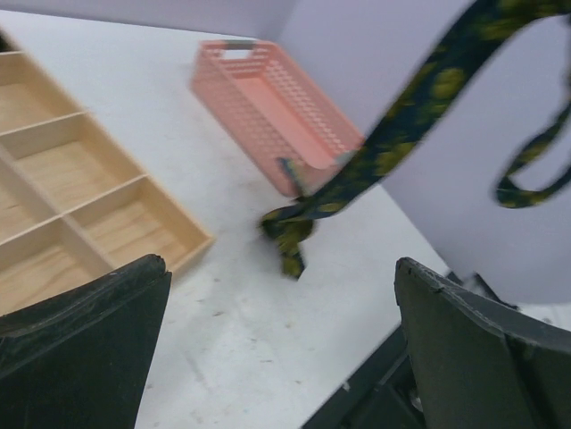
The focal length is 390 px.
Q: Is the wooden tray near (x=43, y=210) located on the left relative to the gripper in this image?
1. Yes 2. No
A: 1
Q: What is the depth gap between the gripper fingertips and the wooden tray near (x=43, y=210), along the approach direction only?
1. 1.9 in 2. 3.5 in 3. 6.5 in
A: 3
